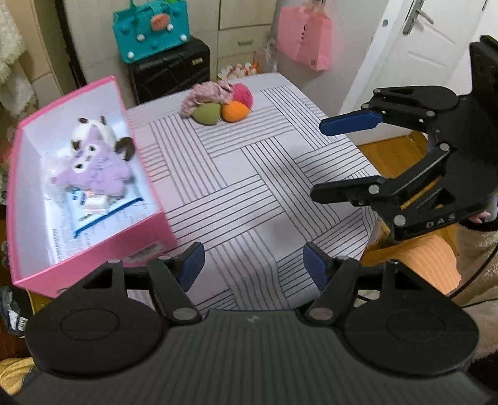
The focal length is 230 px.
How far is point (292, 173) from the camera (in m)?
0.38
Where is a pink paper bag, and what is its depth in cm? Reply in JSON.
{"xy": [305, 28], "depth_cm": 83.6}
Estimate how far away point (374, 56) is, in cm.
71.9
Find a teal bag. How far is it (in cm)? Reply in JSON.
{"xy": [154, 27], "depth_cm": 62.8}
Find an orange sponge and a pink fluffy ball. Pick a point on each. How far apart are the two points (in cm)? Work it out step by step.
Orange sponge: pixel (234, 111), depth ≈ 39.6 cm
Pink fluffy ball: pixel (241, 93), depth ≈ 41.4 cm
Difference across the image ≈ 4.6 cm
Depth difference = 41.4 - 39.6 = 1.8 cm
Total distance = √(difference across the image² + depth difference²) = √(4.6² + 1.8²) = 4.9 cm
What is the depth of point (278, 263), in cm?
29.7
